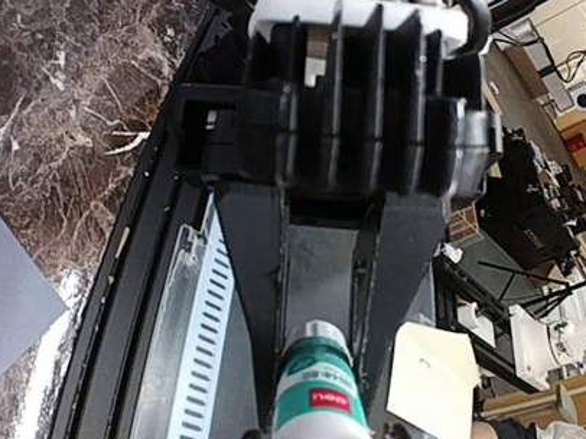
The camera's distance to the spot at pixel (344, 438) comes out to 9.3 centimeters.
The spot at pixel (181, 324) lies at roughly 39.3 centimeters from the camera.
The camera sees the spot at pixel (155, 116) at a depth of 46.0 centimeters.
From the camera's viewpoint, the farther of the spot at pixel (28, 2) and the spot at pixel (553, 295) is the spot at pixel (553, 295).
Looking through the camera, the spot at pixel (166, 331) is about 38.0 centimeters away.
In camera coordinates, the spot at pixel (143, 360) has a depth of 35.6 centimeters.
The actual distance between the spot at pixel (143, 360) and the spot at pixel (28, 2) is close to 33.1 centimeters.
